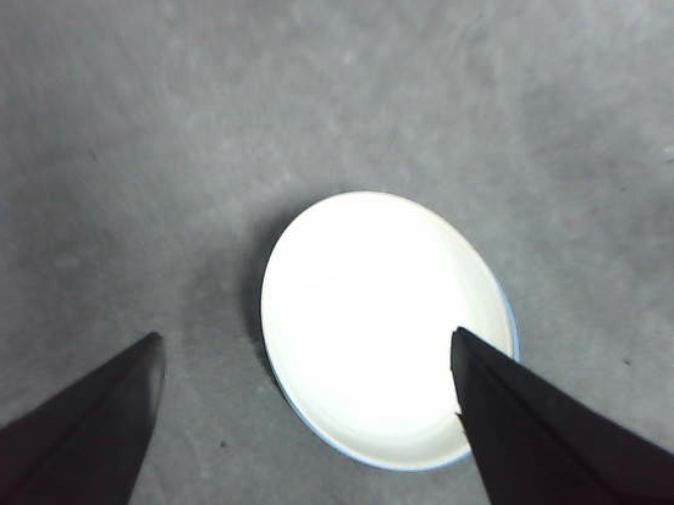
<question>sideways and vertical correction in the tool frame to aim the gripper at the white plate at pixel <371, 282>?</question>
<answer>The gripper should go 49 mm right and 136 mm down.</answer>
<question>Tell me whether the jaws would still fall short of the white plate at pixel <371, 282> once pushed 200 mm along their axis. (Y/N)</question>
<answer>Y</answer>
